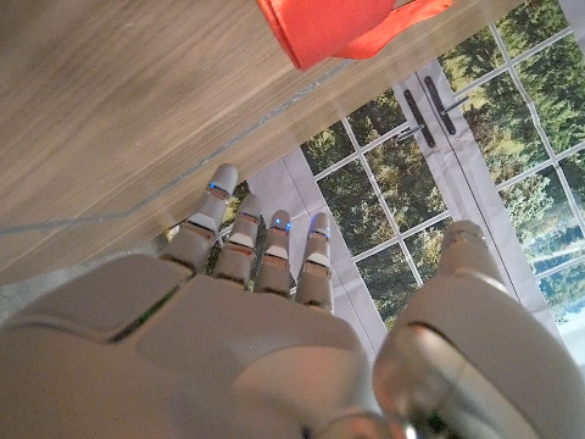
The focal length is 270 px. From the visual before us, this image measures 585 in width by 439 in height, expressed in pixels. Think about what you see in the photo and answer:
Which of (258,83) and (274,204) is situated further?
(274,204)

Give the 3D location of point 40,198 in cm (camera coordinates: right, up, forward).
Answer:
(-24.4, 1.9, 28.9)

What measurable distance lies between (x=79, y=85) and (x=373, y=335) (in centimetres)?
65.2

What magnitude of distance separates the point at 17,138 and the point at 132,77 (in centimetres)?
8.5

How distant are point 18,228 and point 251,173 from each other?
1.293 feet

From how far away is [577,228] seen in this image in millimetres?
507

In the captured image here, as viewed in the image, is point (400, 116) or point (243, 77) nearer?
point (243, 77)

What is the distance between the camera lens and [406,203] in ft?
1.922

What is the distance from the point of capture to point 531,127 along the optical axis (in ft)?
1.688

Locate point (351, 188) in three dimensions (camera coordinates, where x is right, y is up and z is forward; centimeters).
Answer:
(13.8, 6.6, 61.5)

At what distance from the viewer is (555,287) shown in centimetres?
52.6

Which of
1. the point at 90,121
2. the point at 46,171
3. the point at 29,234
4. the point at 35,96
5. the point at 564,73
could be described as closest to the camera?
the point at 35,96

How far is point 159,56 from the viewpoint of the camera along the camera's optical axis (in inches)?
7.74

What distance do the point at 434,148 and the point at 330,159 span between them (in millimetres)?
224

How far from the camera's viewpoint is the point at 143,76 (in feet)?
0.673

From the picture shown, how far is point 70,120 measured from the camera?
211 mm

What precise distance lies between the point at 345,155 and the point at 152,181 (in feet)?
1.286

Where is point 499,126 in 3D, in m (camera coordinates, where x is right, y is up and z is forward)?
(0.426, 0.177, 0.528)

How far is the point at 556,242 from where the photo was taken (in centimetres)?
51.8

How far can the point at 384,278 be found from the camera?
0.614 meters

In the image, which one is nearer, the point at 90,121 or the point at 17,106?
the point at 17,106

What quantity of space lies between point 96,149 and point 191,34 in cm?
13.8

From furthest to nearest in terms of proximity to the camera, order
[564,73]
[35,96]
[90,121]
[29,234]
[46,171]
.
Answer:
[564,73] → [29,234] → [46,171] → [90,121] → [35,96]
